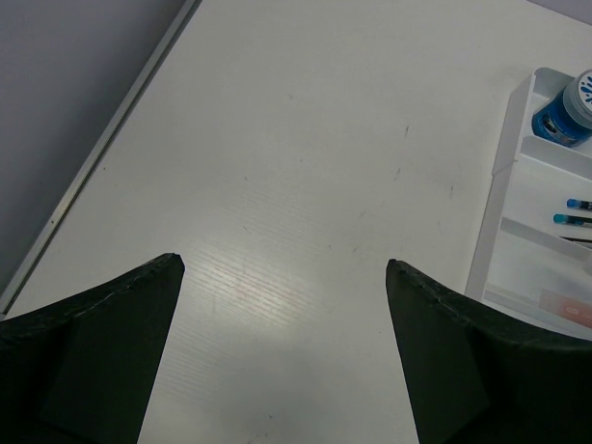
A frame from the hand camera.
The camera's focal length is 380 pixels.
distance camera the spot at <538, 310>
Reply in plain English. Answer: Looks like 39.3cm.
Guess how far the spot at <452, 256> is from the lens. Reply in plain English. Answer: About 40.6cm.
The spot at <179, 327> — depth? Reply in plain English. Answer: I'd estimate 36.5cm.
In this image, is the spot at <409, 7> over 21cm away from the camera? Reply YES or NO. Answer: YES
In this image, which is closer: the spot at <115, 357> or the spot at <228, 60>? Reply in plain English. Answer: The spot at <115, 357>, I think.
